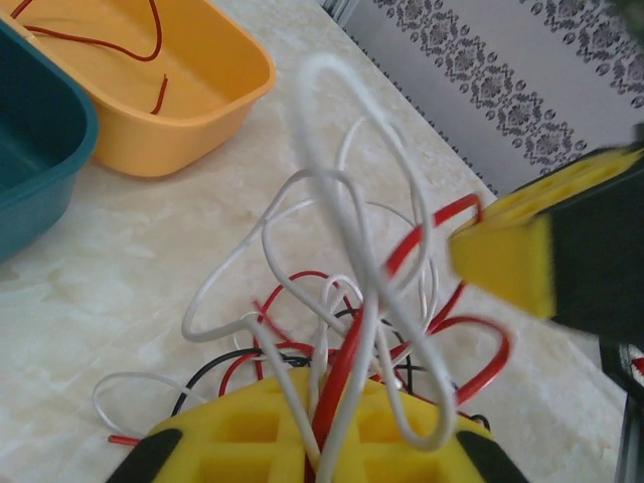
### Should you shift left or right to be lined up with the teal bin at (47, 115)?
Left.

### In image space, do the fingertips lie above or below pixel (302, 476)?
Above.

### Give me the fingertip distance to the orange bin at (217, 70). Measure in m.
About 0.326 m.

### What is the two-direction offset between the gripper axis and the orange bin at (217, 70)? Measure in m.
0.089 m left; 0.057 m up.

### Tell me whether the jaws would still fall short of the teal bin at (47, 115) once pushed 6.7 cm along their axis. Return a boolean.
True

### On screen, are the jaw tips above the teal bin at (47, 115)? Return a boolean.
False.

